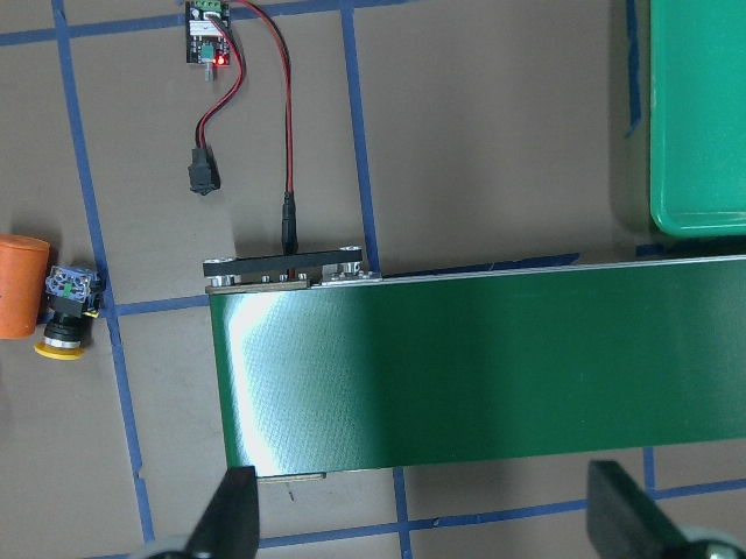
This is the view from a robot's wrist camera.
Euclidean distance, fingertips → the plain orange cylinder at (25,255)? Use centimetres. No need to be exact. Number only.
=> 42
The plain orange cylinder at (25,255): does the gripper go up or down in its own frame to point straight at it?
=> up
